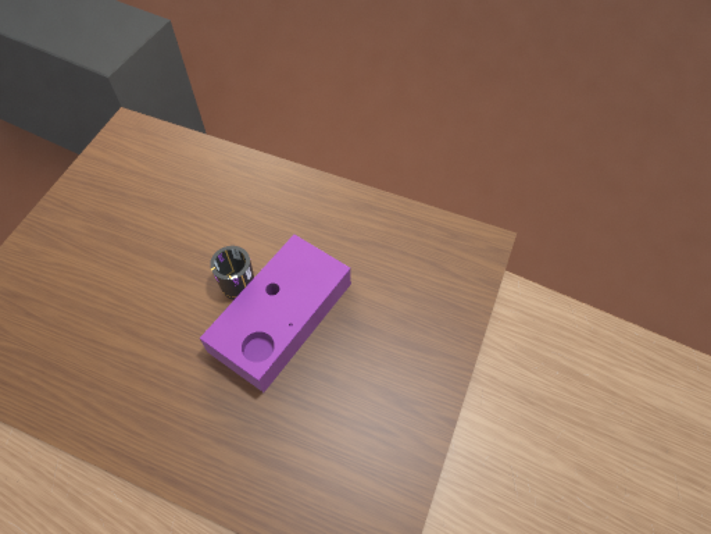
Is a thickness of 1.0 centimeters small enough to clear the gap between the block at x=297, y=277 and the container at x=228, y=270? No.
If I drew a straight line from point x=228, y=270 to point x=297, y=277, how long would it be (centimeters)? 9.1 centimeters.
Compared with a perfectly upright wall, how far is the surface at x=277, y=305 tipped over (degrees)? 90°.
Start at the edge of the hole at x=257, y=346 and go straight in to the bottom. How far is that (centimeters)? 1.5 centimeters.
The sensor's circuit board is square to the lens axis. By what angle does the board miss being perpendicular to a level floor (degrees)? 59°.
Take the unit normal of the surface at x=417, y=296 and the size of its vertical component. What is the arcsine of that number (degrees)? 90°.
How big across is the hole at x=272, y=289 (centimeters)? 1.6 centimeters.
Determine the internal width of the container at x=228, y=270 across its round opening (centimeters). 3.4 centimeters.
